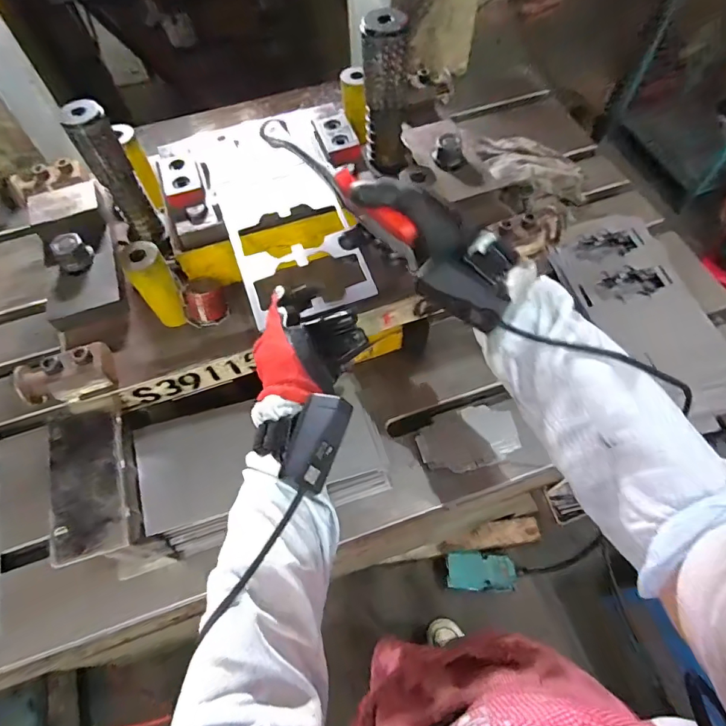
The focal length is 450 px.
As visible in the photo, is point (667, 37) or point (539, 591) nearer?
point (539, 591)

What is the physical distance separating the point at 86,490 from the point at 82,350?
0.143 meters

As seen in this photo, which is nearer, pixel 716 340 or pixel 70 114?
pixel 70 114

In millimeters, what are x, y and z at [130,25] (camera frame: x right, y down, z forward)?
(-929, -1342, 1926)

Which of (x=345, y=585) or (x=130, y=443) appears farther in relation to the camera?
(x=345, y=585)

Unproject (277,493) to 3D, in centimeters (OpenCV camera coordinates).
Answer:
(-6.2, 9.6, 32.4)

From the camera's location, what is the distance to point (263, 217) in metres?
0.494

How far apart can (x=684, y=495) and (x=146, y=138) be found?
4.620ft

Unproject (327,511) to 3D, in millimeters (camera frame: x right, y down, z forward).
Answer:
(-27, 115, 341)

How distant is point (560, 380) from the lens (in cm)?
32.4

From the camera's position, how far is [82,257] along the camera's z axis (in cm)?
55.1

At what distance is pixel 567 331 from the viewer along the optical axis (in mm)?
329

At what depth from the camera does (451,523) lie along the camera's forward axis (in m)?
1.323

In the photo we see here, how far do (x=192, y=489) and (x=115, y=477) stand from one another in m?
0.076

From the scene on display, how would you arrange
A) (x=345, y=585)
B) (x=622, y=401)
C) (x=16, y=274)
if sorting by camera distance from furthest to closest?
1. (x=345, y=585)
2. (x=16, y=274)
3. (x=622, y=401)

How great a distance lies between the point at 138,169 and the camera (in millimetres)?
572

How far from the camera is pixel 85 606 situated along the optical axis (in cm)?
58.6

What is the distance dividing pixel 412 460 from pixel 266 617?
0.318 metres

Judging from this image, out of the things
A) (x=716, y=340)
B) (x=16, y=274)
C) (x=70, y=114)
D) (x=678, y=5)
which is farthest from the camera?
(x=678, y=5)

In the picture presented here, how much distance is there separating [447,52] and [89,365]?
906 millimetres

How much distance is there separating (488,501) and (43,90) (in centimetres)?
146.2

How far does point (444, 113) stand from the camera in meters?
1.030

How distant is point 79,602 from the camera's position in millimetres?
584
